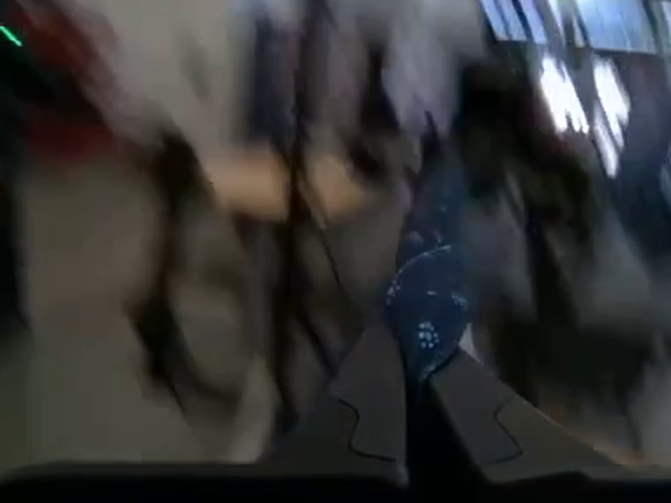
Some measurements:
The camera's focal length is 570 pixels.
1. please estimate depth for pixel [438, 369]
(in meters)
Roughly 0.084 m
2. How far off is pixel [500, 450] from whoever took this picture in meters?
Roughly 0.061 m
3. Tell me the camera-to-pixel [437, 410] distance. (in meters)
Roughly 0.075 m
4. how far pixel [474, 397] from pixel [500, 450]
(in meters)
Roughly 0.013 m
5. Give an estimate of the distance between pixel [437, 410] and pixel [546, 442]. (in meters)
Roughly 0.015 m
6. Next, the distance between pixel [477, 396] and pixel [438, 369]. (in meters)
Roughly 0.010 m
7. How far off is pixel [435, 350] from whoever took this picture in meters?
Roughly 0.090 m
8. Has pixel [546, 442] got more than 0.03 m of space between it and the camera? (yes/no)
Yes
